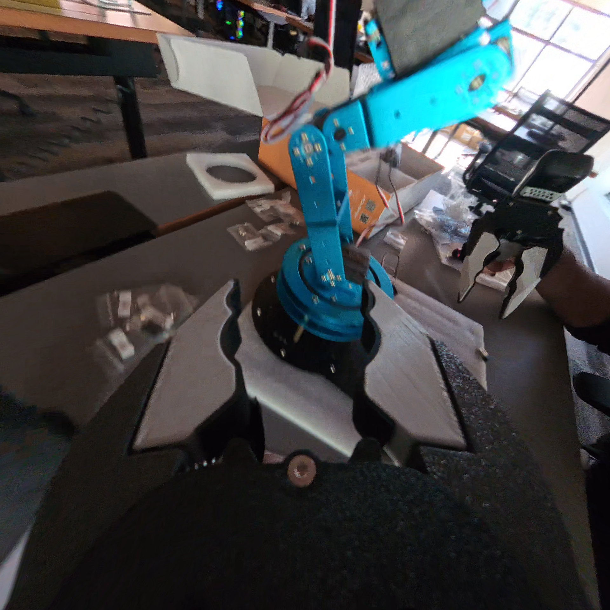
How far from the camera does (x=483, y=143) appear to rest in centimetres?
194.2

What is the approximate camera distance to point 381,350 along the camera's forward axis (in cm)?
8.7

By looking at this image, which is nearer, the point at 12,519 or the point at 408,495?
the point at 408,495

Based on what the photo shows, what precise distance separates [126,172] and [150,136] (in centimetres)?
190.7

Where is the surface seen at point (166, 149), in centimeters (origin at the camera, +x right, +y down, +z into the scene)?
(-95.3, -106.8, 175.8)

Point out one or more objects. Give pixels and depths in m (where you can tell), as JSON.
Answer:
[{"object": "white foam ring", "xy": [231, 175]}, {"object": "black chair", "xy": [528, 158], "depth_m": 1.826}, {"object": "white foam sheet", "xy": [297, 396], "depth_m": 0.252}, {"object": "black plate", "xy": [297, 349], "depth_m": 0.273}, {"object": "open orange box", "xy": [363, 198], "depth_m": 0.431}]

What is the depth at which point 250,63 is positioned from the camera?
2.289ft

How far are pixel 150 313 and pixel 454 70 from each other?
0.293 meters

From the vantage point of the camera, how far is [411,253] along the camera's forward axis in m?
0.488

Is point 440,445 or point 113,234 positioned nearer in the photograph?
point 440,445

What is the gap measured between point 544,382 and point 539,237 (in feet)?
0.692

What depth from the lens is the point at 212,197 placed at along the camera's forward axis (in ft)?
1.369

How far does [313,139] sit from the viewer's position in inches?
6.13

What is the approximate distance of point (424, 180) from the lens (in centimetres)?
51.8

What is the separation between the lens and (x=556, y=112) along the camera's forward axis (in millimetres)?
1563

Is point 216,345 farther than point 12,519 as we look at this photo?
No

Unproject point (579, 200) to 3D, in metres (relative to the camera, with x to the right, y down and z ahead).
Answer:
(4.140, -1.568, 3.857)

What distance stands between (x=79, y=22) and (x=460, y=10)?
3.499 ft
